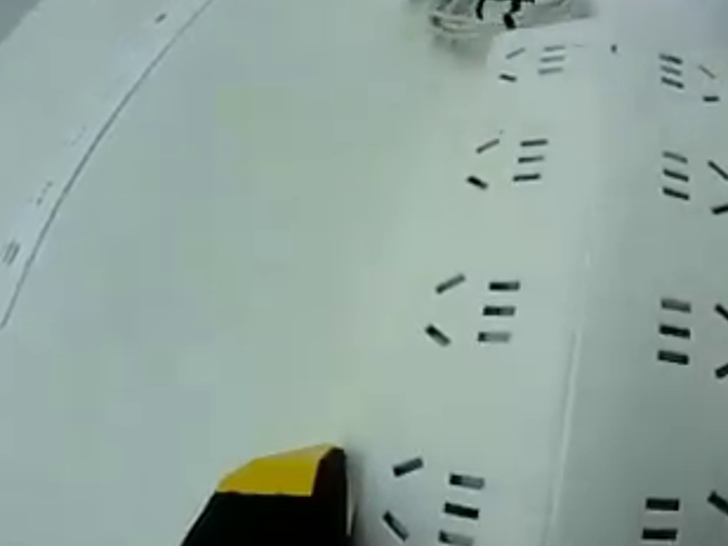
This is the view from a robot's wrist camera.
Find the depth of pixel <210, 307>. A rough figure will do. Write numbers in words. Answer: one hundred seventy-eight millimetres
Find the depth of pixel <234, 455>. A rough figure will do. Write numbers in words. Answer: one hundred forty-eight millimetres
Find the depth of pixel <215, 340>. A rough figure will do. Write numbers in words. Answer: one hundred seventy-one millimetres
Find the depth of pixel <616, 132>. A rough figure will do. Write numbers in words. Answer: one hundred twenty-one millimetres
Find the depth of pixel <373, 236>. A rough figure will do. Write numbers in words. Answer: one hundred seventy millimetres
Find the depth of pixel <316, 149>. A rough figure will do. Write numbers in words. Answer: two hundred millimetres
